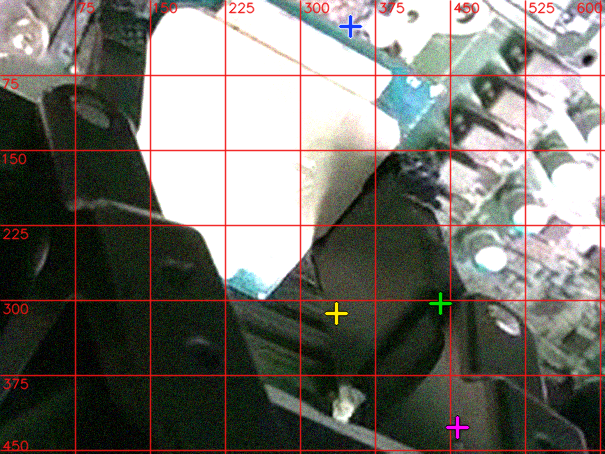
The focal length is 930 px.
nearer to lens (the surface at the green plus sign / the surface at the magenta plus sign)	surface at the magenta plus sign
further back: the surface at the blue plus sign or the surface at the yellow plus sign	surface at the blue plus sign
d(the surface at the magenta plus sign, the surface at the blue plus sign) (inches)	4.7
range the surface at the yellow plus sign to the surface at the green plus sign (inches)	0.9
